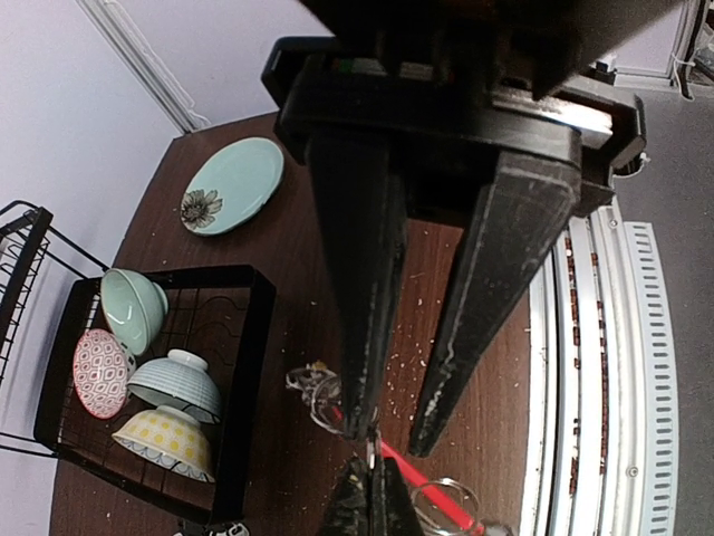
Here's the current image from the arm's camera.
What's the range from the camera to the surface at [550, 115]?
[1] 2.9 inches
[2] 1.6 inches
[1] 2.9 inches
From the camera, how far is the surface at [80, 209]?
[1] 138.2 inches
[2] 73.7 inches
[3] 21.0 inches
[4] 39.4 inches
[3] 21.0 inches
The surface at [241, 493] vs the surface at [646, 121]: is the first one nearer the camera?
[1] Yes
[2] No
[1] Yes
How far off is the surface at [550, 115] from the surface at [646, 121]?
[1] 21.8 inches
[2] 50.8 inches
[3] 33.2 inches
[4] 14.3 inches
[1] 21.8 inches
